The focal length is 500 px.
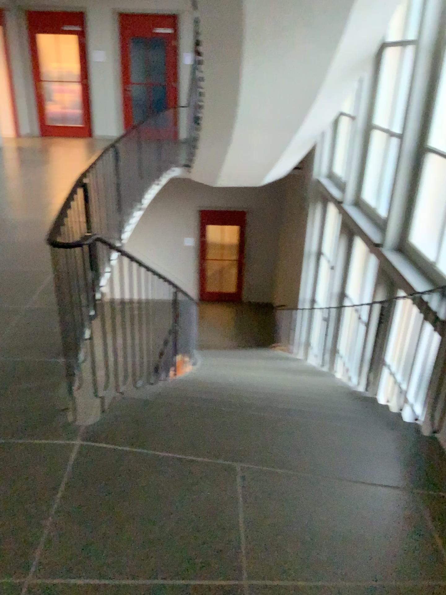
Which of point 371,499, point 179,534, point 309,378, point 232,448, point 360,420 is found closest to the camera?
point 179,534

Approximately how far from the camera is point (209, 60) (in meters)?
4.61

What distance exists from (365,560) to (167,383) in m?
1.66

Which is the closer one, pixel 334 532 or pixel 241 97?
pixel 334 532

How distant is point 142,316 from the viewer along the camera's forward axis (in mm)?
3020

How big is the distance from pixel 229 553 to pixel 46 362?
62.4 inches

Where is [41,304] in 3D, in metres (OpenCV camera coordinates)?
(-1.28, 0.10, 3.53)

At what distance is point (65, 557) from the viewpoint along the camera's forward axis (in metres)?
1.72

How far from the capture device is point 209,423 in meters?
2.41

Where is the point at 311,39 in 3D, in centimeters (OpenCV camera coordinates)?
(72, -202, 400)

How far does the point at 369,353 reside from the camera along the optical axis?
181 inches

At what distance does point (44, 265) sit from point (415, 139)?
3.38 metres

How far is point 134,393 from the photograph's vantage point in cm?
275

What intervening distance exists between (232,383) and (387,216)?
227 cm

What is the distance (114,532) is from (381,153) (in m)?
4.21

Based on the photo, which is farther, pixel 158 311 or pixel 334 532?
pixel 158 311

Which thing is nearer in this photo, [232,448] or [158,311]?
[232,448]

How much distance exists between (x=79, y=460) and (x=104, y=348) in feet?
2.59

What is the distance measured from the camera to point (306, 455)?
2217mm

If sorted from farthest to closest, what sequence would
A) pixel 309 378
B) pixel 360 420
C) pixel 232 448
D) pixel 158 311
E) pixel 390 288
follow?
pixel 390 288 > pixel 309 378 > pixel 158 311 > pixel 360 420 > pixel 232 448

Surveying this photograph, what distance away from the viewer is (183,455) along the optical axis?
219 cm

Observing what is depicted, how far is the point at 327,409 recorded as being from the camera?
116 inches

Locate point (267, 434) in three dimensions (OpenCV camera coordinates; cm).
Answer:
(21, 68, 234)
